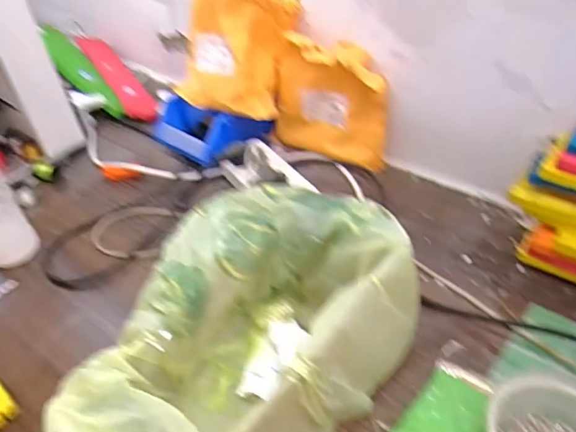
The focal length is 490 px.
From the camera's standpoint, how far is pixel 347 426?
42.6 centimetres

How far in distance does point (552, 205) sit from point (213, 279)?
0.34 m

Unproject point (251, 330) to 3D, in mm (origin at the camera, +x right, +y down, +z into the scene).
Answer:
(-35, 113, 479)

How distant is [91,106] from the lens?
2.761 feet

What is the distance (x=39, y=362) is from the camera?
519 mm

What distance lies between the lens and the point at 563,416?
0.39 meters

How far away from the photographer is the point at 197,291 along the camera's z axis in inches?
16.66

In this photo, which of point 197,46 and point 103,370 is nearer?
point 103,370

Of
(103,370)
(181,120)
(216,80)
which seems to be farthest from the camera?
(181,120)

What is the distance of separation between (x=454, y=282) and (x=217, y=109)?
39.8 centimetres

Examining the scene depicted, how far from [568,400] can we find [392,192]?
329 mm

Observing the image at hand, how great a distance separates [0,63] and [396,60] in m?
0.53

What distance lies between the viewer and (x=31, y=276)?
598mm

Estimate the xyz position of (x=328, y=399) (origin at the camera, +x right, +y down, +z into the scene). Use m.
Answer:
(0.033, 0.147, 0.393)

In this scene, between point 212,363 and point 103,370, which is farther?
point 212,363

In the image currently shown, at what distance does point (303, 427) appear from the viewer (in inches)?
15.34

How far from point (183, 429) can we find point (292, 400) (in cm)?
8.2

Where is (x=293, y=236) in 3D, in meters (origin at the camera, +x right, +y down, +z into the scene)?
(0.005, 0.019, 0.460)

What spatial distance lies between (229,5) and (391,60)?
23.1cm

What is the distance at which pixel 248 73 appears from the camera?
691 millimetres

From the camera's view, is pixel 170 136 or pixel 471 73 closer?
pixel 471 73

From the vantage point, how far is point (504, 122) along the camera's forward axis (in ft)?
1.88

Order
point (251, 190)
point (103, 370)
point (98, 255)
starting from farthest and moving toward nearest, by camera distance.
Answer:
point (98, 255)
point (251, 190)
point (103, 370)
